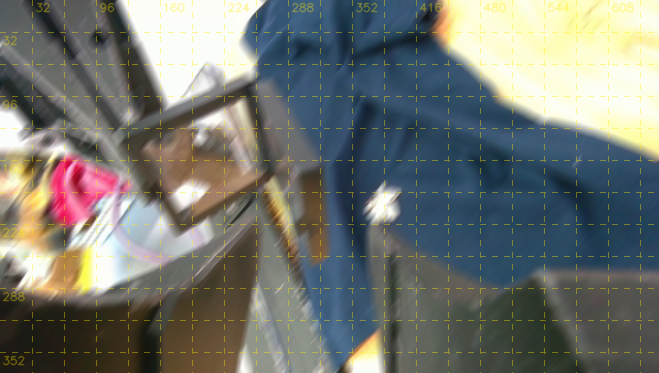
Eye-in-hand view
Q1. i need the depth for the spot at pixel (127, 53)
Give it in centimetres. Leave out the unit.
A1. 19

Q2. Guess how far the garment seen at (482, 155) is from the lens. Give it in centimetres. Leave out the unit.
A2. 29

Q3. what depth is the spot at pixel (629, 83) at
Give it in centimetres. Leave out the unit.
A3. 24

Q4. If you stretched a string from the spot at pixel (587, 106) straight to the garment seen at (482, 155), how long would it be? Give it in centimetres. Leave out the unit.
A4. 8

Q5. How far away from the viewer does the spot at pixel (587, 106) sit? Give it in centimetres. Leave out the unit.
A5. 26

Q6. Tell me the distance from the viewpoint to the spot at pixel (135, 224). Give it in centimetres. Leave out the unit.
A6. 74

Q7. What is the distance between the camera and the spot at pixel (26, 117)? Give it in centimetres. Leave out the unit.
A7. 19

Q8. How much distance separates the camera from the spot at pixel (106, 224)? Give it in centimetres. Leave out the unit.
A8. 78

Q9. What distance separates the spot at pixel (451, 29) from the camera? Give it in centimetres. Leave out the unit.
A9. 35

